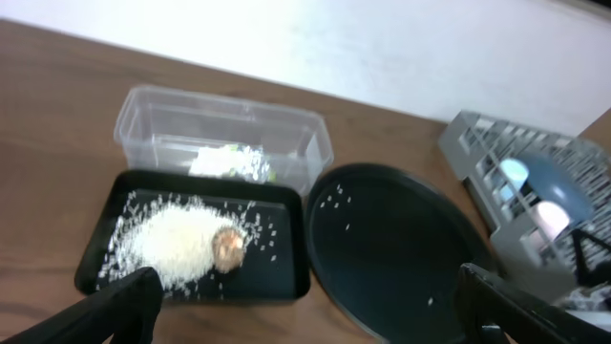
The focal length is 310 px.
Question: how much do we shift the wrist sideways to center the fingers on the shallow black rectangular tray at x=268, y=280
Answer: left: 55 millimetres

Question: Can you tell how far the shallow black rectangular tray is from the camera?
Answer: 433 millimetres

